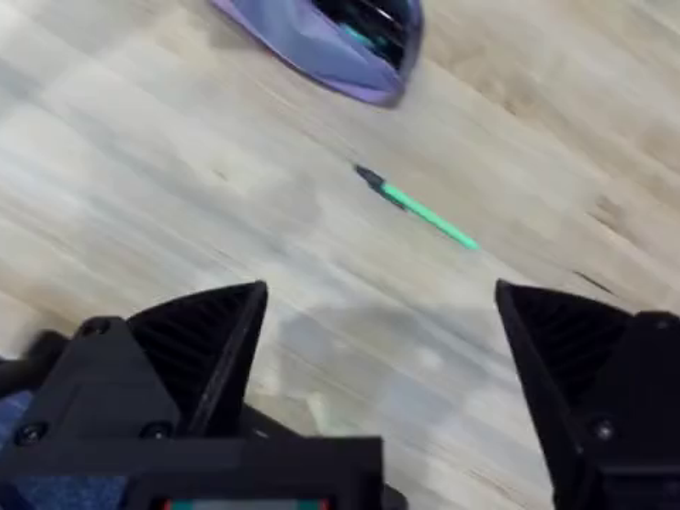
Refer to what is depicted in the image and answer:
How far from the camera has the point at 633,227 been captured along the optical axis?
1.720 feet

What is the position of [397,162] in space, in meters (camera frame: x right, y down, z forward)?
(0.057, -0.092, 0.512)

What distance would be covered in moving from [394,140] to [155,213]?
0.783 feet

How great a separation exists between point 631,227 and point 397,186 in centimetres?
25.1

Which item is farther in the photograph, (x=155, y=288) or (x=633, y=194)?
(x=633, y=194)

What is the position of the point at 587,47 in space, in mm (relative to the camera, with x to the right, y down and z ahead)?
(262, -220, 530)

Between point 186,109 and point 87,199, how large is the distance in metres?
0.122

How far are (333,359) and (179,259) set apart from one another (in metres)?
0.172

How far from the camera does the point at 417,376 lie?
0.503 meters

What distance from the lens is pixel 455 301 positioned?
0.509 meters

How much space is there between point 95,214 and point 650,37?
594 millimetres

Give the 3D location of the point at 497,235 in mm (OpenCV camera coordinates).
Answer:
(160, -19, 515)

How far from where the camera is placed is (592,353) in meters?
0.131

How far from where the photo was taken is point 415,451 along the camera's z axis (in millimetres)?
500

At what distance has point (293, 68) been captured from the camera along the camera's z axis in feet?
1.671

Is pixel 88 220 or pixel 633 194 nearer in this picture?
pixel 88 220

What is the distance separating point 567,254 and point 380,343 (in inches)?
8.39

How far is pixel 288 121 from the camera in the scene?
50.7 centimetres

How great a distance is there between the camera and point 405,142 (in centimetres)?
51.3

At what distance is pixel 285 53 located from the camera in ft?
1.569
